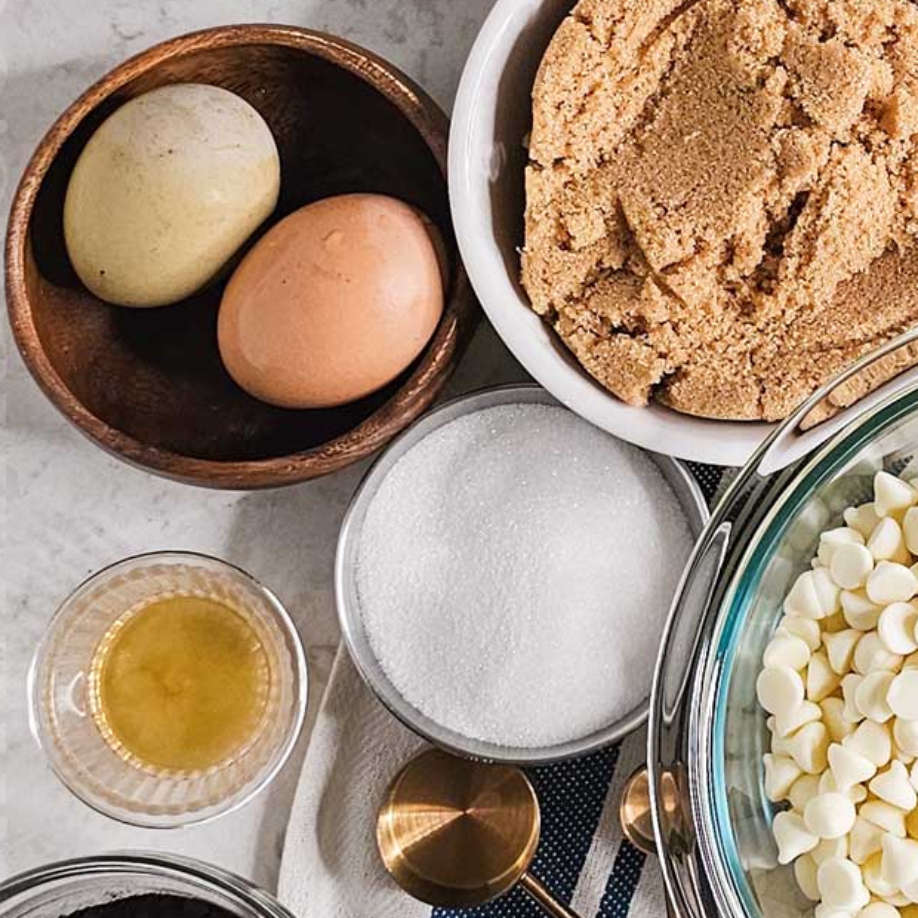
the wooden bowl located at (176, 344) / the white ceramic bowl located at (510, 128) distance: 10.4 cm
